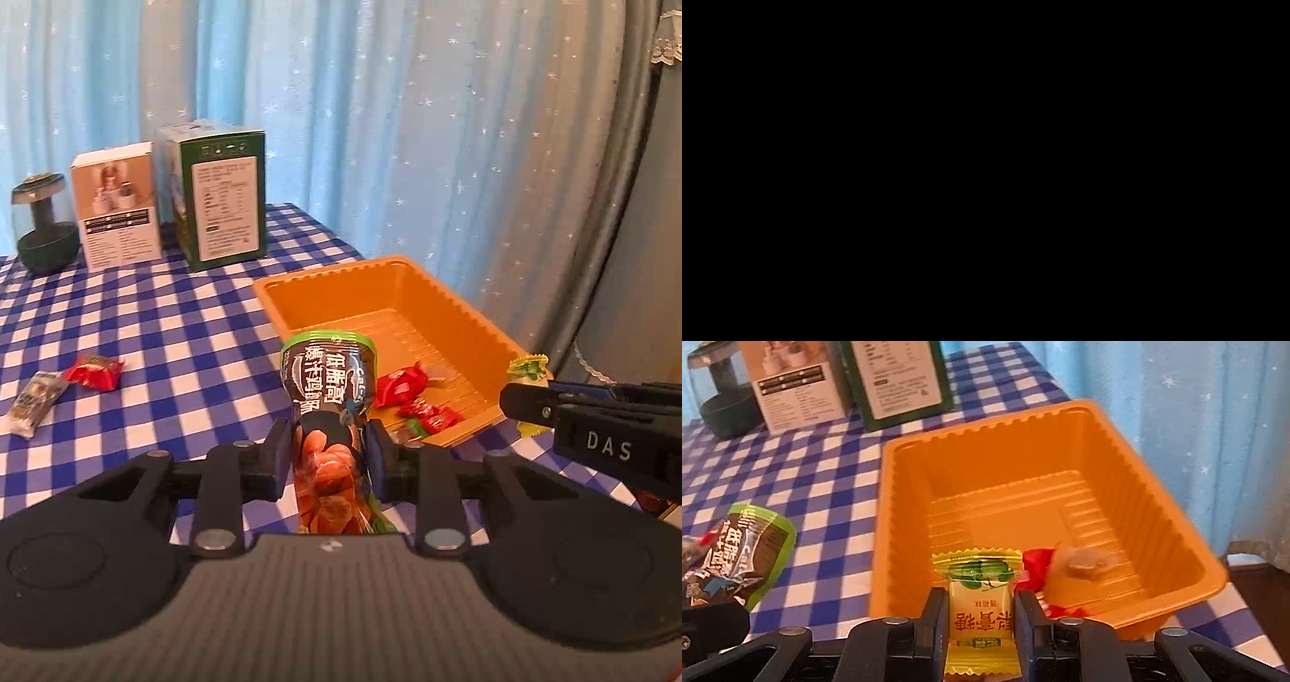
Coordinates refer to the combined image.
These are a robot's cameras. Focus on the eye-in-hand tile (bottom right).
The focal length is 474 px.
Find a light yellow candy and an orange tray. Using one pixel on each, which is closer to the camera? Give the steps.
Light yellow candy: at (979, 612), depth: about 13.7 cm
Orange tray: at (1165, 506), depth: about 31.1 cm
Compare the depths: 13.7 < 31.1
Answer: light yellow candy
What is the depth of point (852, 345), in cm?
56.1
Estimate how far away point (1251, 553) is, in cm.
120.6
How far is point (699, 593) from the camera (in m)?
0.163
